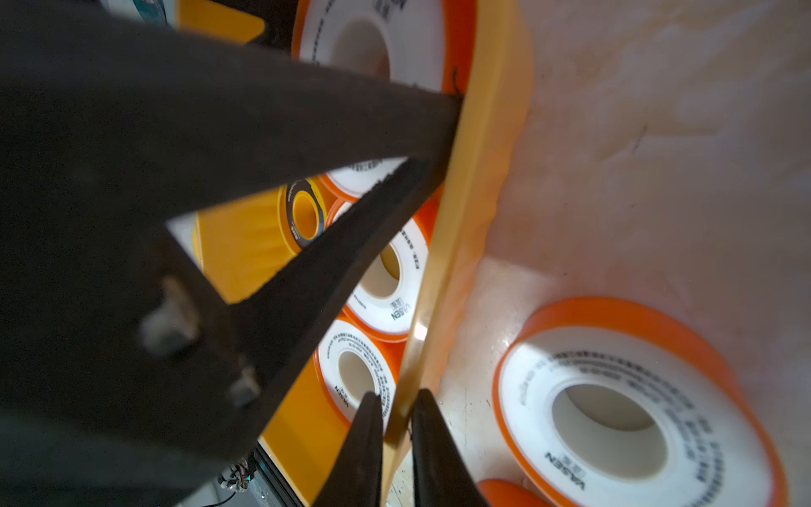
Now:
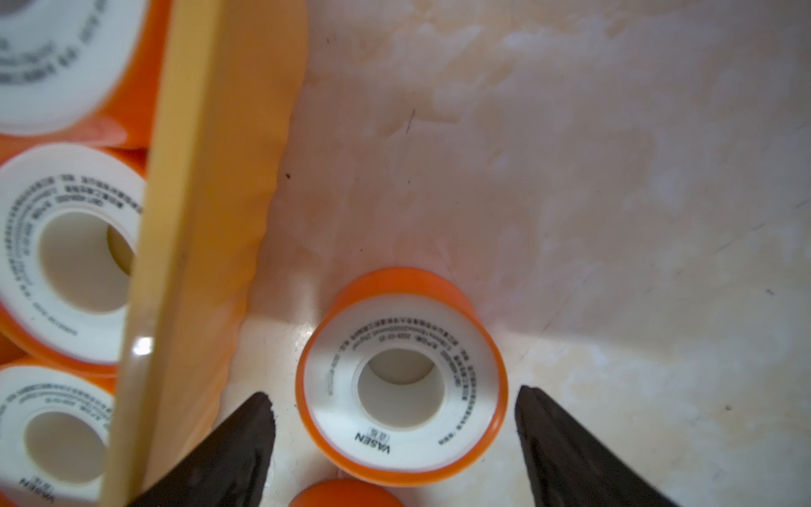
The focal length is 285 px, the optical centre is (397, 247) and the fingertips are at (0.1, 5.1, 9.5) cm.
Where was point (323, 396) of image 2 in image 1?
[515, 404]
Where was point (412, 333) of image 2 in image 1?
[623, 376]
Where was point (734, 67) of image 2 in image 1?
out of view
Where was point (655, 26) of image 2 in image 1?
out of view
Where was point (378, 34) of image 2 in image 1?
[601, 55]
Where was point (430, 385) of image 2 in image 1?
[646, 441]
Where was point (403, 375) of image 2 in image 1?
[607, 416]
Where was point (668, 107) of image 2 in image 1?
out of view
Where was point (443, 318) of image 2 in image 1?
[674, 372]
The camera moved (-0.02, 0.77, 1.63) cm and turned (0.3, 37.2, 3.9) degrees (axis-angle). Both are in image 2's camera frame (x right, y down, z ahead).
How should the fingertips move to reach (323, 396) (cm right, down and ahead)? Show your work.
Same point in image 1: (515, 404)
Lens distortion: small
Without the rotation = (515, 404) rotated by (-0.3, -37.2, -3.9) degrees = (332, 396)
Shift in x = 332 - 323 = 9 px, too small to triangulate
Estimated depth ~ 10.0 cm
Right of the camera ~ -2.6 cm
Down from the camera ~ 4.9 cm
Offset = (right, down, depth) - fingertips = (-2.6, 4.9, 10.0) - (0.1, 5.1, 9.5) = (-2.7, -0.2, 0.5) cm
Between the fingers? maybe
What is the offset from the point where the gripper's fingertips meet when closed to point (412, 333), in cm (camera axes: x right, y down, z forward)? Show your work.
Same point in image 1: (623, 376)
Lens distortion: small
Without the rotation = (623, 376) rotated by (-0.3, -37.2, -3.9) degrees = (409, 342)
Shift in y = 342 - 333 = 9 px, too small to triangulate
Estimated depth ~ 9.4 cm
Right of the camera = (x - centre x) * depth / focal length = (412 - 397) * 9.4 / 285 = 0.5 cm
Down from the camera = (y - centre y) * depth / focal length = (333 - 247) * 9.4 / 285 = 2.8 cm
Offset = (right, down, depth) - fingertips = (0.5, 2.8, 9.4) - (0.1, 5.1, 9.5) = (0.4, -2.3, -0.1) cm
Between the fingers? no
